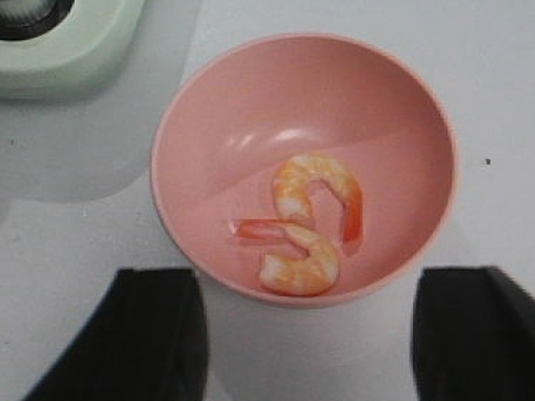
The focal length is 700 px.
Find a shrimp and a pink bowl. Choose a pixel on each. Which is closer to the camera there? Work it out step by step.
Shrimp: at (311, 275), depth ~ 31.9 cm
Pink bowl: at (291, 93), depth ~ 35.7 cm
Comparison: 31.9 < 35.7
Closer to the camera: shrimp
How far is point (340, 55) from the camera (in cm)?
34.2
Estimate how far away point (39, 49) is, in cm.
34.1
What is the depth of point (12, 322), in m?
0.334
